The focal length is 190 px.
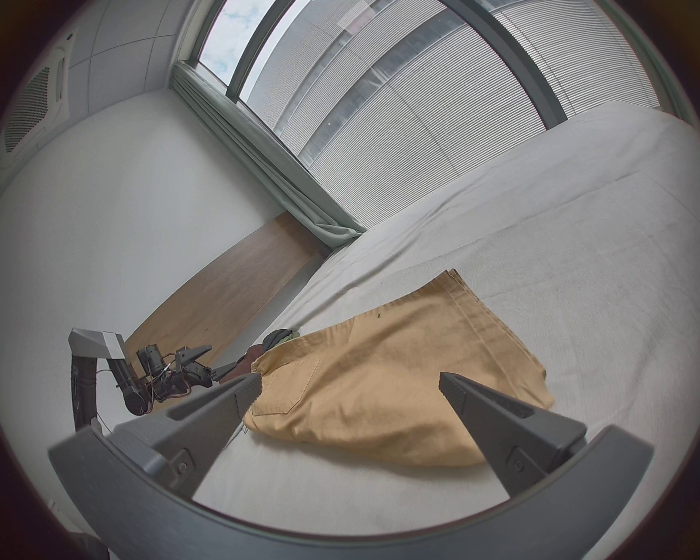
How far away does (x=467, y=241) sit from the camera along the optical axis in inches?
13.05

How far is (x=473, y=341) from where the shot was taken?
0.163 m

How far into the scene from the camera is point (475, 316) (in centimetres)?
19.0

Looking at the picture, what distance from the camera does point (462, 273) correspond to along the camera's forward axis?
278 mm

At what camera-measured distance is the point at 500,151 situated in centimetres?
64.0

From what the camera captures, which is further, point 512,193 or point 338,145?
point 338,145

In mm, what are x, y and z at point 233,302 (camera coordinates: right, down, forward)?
(-625, 114, 921)

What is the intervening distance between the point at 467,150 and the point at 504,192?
59.0 centimetres

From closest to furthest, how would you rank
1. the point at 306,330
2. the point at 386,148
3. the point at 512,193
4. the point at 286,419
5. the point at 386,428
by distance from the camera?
the point at 386,428, the point at 286,419, the point at 512,193, the point at 306,330, the point at 386,148

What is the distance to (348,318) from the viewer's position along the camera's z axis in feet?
1.412

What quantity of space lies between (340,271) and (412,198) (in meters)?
0.613

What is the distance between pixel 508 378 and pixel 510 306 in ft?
0.340

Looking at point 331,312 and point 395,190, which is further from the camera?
point 395,190

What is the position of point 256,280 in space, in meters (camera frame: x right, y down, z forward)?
(-0.545, -0.006, 1.043)

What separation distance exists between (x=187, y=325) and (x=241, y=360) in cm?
47.0

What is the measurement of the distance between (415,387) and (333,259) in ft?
3.483

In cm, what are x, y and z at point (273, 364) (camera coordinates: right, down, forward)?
(-16.9, 18.9, 39.0)

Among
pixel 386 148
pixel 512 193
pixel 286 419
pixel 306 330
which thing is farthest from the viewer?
pixel 386 148

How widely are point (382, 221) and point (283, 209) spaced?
73.9 centimetres

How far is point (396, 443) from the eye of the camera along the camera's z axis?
12.9 centimetres

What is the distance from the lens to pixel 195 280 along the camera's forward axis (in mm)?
836

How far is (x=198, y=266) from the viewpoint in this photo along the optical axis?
88.0cm

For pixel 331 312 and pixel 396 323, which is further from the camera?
pixel 331 312
